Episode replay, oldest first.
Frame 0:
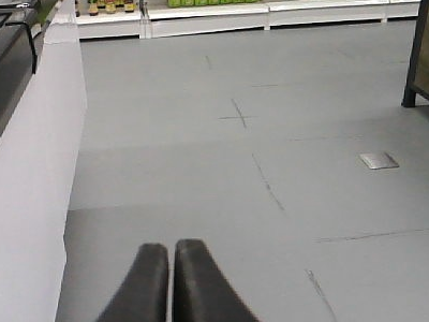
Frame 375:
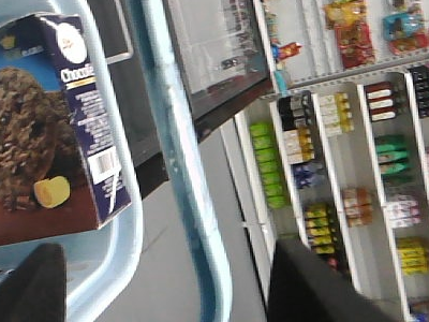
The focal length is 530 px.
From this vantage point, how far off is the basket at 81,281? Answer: The depth is 0.30 m.
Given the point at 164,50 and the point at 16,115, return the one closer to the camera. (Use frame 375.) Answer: The point at 164,50.
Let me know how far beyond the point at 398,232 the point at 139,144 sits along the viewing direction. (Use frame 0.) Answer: The gap is 0.55 m.
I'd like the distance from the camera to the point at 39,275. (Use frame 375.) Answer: The point at 39,275 sits about 0.10 m away.
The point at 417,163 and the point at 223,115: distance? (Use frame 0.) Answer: Close to 0.88 m.
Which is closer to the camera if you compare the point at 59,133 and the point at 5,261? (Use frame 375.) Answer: The point at 59,133, it seems.
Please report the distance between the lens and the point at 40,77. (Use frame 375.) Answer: Looks like 0.28 m.
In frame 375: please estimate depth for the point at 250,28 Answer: The camera is 1.56 m from the point at 250,28.
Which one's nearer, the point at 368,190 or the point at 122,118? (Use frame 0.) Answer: Should be the point at 368,190.
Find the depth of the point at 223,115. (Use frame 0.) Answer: Maybe 2.55 m.
